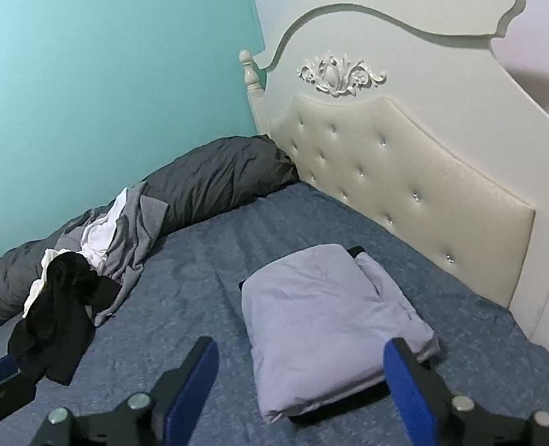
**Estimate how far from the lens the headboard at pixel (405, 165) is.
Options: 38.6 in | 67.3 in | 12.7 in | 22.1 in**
22.1 in

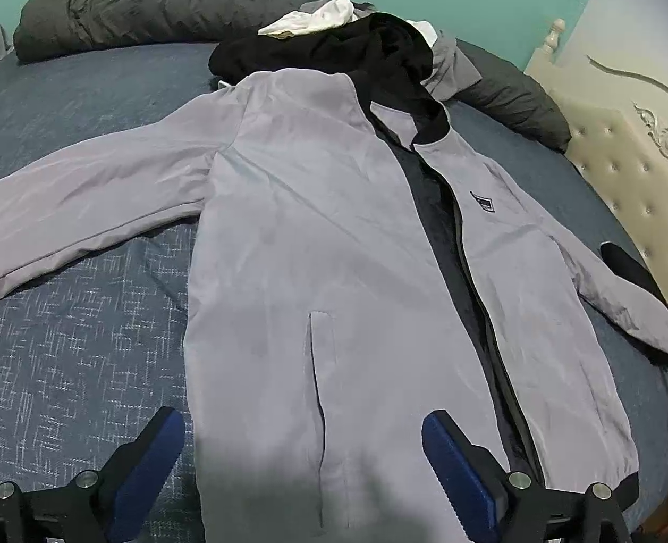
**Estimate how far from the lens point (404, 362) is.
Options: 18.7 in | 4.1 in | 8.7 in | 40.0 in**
8.7 in

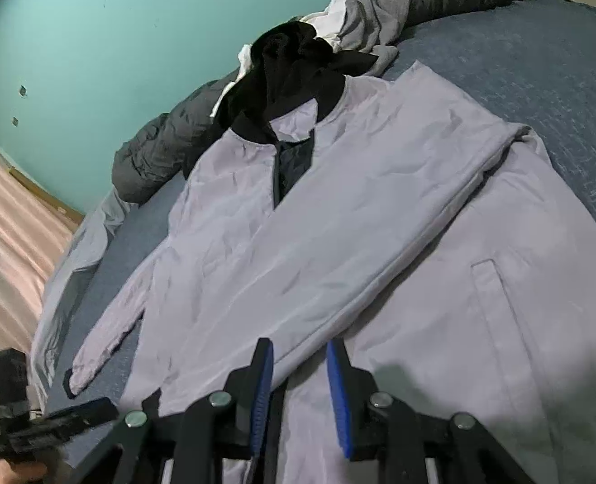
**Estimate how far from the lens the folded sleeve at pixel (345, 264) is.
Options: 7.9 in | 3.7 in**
7.9 in

